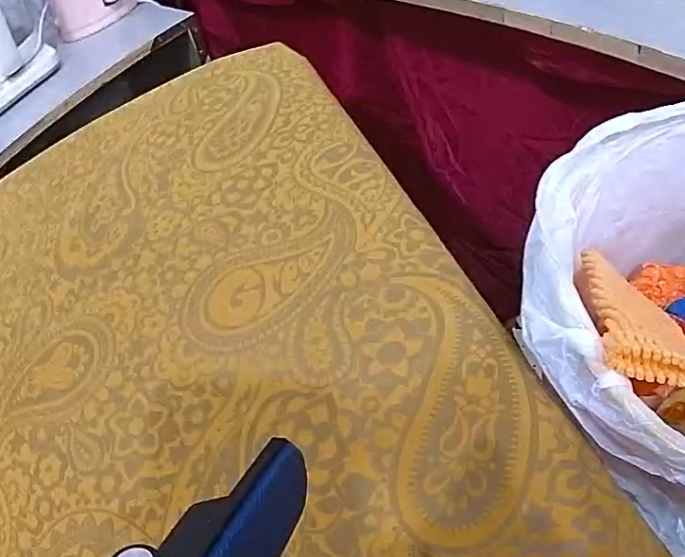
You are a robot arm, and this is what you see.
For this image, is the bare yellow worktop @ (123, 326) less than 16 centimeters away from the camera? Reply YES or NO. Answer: NO
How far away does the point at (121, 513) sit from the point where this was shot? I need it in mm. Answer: Maybe 255 millimeters.
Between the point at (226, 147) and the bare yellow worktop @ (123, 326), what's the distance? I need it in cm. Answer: I'd say 15.9 centimeters.
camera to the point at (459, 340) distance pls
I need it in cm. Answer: Roughly 26.6 centimeters.
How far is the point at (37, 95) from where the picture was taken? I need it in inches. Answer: Approximately 27.4 inches.
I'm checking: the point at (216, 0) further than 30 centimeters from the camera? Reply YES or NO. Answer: YES
